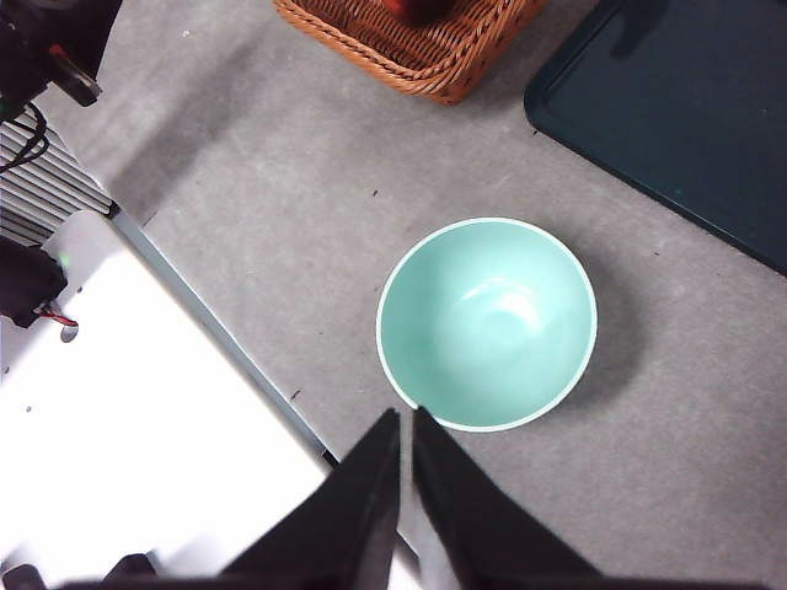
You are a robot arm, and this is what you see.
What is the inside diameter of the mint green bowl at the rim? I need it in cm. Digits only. 11.0
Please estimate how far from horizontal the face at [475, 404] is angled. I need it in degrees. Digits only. 58
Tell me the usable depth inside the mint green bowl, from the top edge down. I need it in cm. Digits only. 5.8
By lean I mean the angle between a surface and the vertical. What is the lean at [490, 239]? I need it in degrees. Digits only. 16
